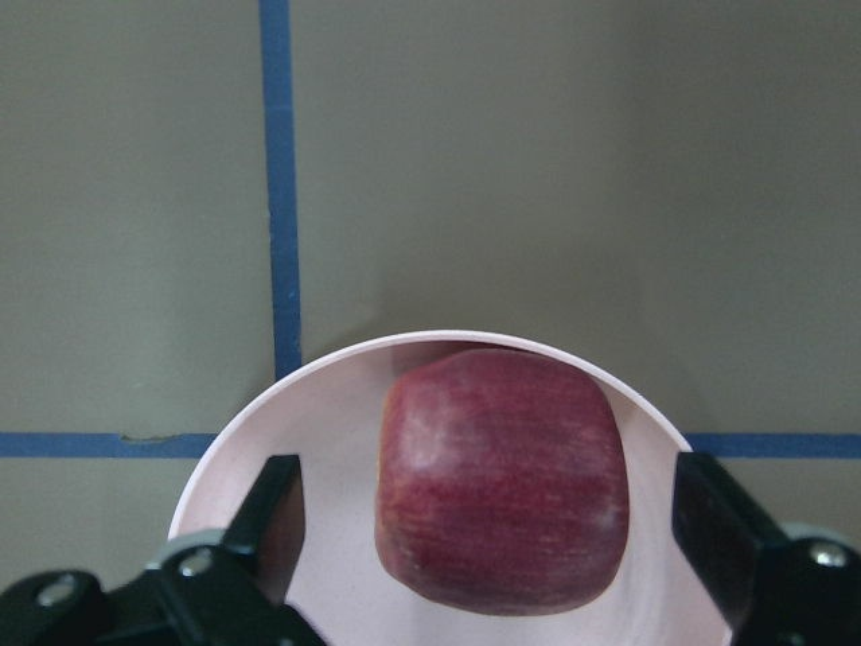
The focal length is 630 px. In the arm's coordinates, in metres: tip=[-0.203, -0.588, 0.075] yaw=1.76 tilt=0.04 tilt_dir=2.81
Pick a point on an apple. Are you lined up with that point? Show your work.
Apple: pixel (502, 478)
Where the gripper would land: (486, 473)
Gap right in the image ~ 0.004 m
Gap up in the image ~ 0.001 m
Image right, in the arm's axes = (cos(yaw), sin(yaw)) = (cos(1.76), sin(1.76)) = (-0.188, 0.982)
Image up, in the arm's axes = (-sin(yaw), cos(yaw)) = (-0.982, -0.188)
Move = gap right * image right + gap up * image up = 0.004 * (-0.188, 0.982) + 0.001 * (-0.982, -0.188) = (-0.002, 0.004) m
Goal = tip + move = (-0.203, -0.588) + (-0.002, 0.004) = (-0.205, -0.584) m
Distance to move = sqrt((-0.002)**2 + 0.004**2) = 0.004 m
Lined up (within 0.02 m)? 0.004 < 0.02, so yes
